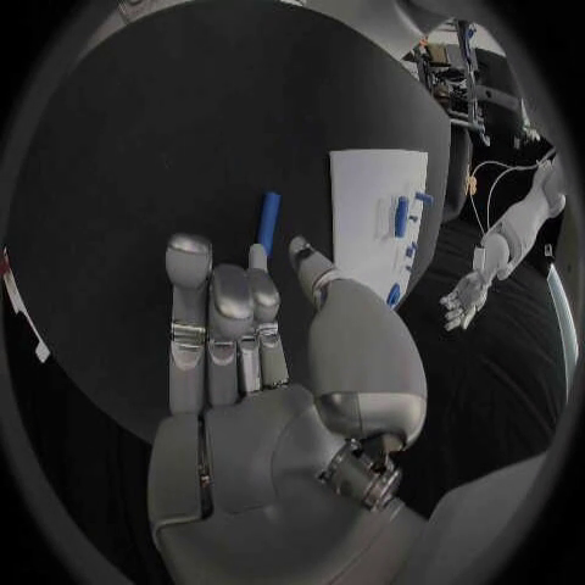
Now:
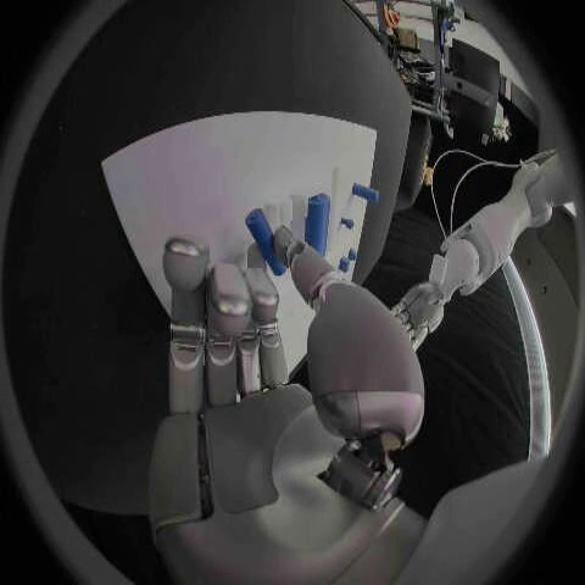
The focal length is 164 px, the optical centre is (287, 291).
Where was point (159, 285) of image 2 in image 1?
[336, 224]
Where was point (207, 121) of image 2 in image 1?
[363, 149]
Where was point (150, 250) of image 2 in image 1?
[338, 202]
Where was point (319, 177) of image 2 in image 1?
[399, 186]
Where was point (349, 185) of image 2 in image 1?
[413, 192]
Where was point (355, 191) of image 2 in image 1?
[417, 196]
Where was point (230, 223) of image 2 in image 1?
[366, 203]
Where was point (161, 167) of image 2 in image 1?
[348, 164]
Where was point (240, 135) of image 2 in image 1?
[372, 159]
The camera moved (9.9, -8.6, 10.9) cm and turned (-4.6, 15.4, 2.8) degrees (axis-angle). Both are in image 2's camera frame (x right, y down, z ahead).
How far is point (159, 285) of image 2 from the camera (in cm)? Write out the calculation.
Match in image 1: (336, 224)
Lens distortion: too large to triangulate
Estimated depth ≈ 9.7 cm
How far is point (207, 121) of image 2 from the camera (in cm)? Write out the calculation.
Match in image 1: (363, 149)
Lens distortion: too large to triangulate
Estimated depth ≈ 7.6 cm
